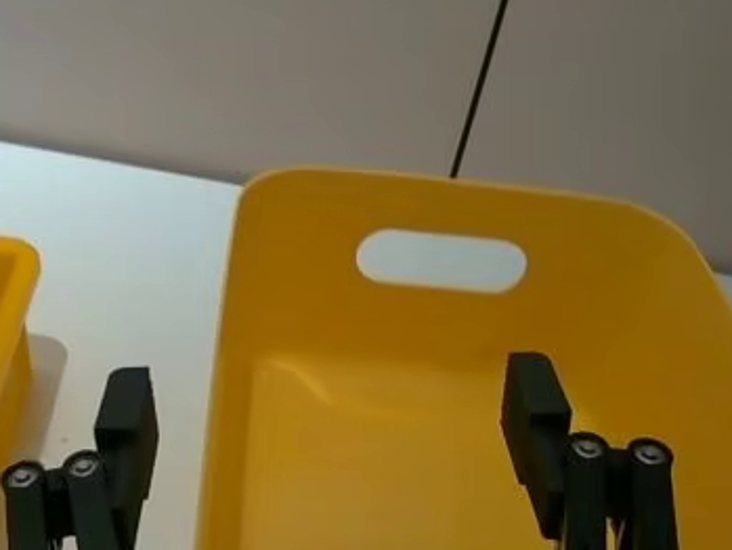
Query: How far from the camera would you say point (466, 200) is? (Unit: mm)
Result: 362mm.
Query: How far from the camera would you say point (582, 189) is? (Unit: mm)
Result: 528mm.
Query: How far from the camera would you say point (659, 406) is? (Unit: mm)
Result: 384mm.
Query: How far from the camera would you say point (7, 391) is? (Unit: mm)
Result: 342mm.
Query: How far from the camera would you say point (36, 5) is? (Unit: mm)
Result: 470mm.
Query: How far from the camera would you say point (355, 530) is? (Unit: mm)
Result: 371mm.
